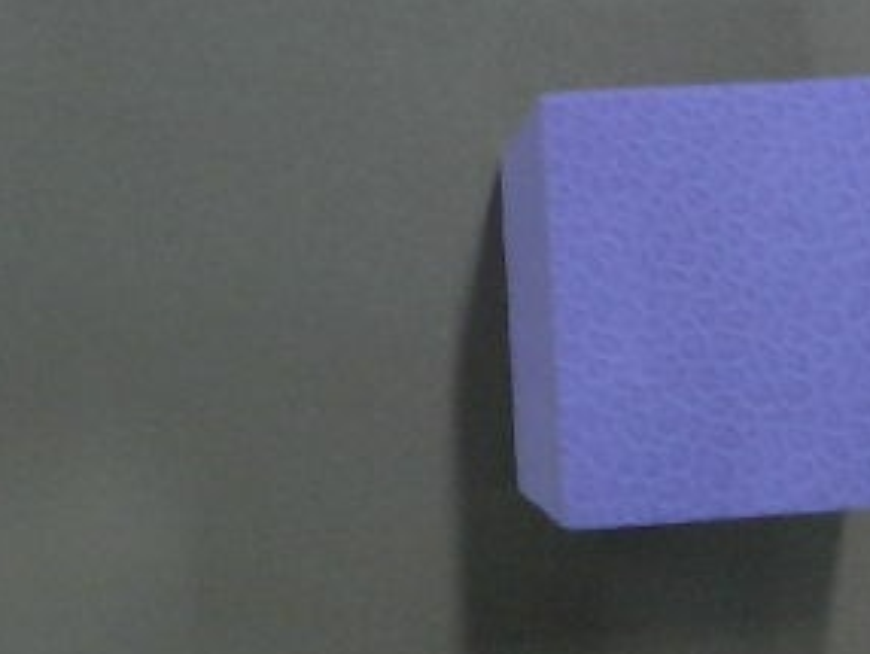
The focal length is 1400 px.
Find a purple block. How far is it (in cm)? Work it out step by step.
Location: (743, 257)
Edge pixels: (733, 85), (761, 513)
Span in pixels = √((761 − 733)² + (513 − 85)²) = 429 px
Actual span ≈ 5.9 cm
Depth = focal length × actual span / span in pixels = 1400 × 5.9 / 429 = 19.3 cm
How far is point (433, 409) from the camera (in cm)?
24.9
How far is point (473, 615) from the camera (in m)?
0.24
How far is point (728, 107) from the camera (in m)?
0.20
